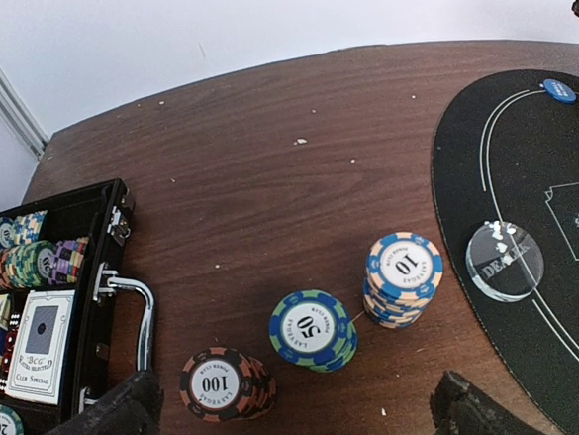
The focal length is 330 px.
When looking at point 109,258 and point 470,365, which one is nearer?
point 470,365

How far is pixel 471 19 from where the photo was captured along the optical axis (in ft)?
1.273

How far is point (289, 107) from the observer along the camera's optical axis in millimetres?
345

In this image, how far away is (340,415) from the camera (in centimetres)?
16.9

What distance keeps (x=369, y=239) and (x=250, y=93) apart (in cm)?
23.6

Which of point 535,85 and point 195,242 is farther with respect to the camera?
point 535,85

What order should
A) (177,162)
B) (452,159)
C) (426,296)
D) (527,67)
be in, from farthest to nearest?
1. (527,67)
2. (177,162)
3. (452,159)
4. (426,296)

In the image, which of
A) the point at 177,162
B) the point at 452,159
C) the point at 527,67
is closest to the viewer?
the point at 452,159

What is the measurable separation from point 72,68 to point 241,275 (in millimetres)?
400

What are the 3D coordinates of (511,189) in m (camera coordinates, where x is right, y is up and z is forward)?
(0.187, 0.024, 0.239)

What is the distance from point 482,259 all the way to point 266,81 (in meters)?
0.312

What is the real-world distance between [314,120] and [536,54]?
1.279 feet

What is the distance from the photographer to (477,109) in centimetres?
30.4

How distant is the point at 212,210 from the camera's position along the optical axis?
10.82 inches

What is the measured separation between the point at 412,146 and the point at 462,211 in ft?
0.267

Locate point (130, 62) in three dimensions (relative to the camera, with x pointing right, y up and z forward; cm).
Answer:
(-21.9, 21.3, 39.0)

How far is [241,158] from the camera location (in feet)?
1.009

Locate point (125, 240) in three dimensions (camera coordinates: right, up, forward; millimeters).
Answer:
(-142, -19, 264)

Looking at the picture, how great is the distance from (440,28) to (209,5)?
32.6 centimetres

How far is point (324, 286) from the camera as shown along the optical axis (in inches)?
8.66

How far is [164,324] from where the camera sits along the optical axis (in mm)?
219

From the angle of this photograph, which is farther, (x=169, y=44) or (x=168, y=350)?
(x=169, y=44)

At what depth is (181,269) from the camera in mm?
245
